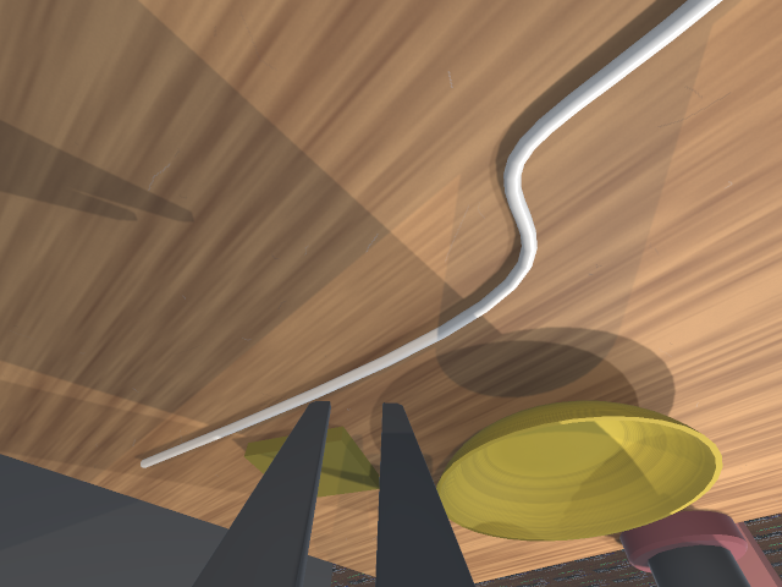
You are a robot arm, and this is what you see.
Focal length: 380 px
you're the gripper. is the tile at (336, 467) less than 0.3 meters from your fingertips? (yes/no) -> yes
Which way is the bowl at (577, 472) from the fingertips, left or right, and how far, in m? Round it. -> right by 0.14 meters
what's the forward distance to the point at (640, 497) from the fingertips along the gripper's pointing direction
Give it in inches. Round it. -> around 2 inches
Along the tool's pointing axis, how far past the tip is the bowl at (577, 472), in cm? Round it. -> around 6 centimeters
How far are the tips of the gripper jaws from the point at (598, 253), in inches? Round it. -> around 4 inches
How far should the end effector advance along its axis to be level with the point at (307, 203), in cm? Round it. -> around 6 centimeters
